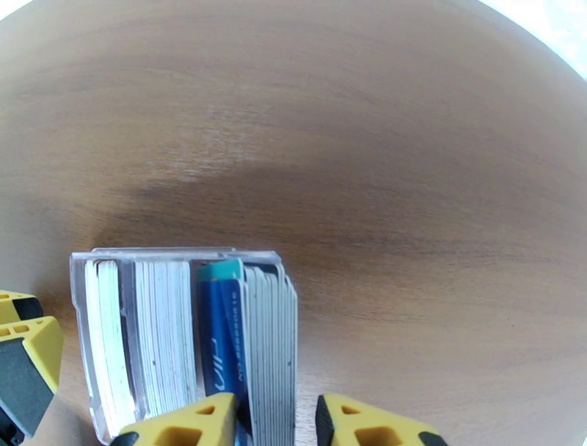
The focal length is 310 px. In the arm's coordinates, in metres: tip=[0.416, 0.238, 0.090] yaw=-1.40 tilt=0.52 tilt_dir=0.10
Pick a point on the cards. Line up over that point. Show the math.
Cards: at (220, 330)
Going straight down, the gripper lands at: (295, 394)
Gap right in the image ≈ -0.025 m
Gap up in the image ≈ 0.021 m
Image right, in the arm's axes = (cos(yaw), sin(yaw)) = (cos(-1.40), sin(-1.40)) = (0.170, -0.985)
Image up, in the arm's axes = (-sin(yaw), cos(yaw)) = (0.985, 0.170)
Move = gap right × image right + gap up × image up = -0.025 × (0.170, -0.985) + 0.021 × (0.985, 0.170) = (0.016, 0.028) m
Target = tip + move = (0.416, 0.238) + (0.016, 0.028) = (0.432, 0.266) m
Length of the move = √(0.016² + 0.028²) = 0.032 m
Already lined up (within 0.02 m)? 0.032 ≥ 0.02, so no
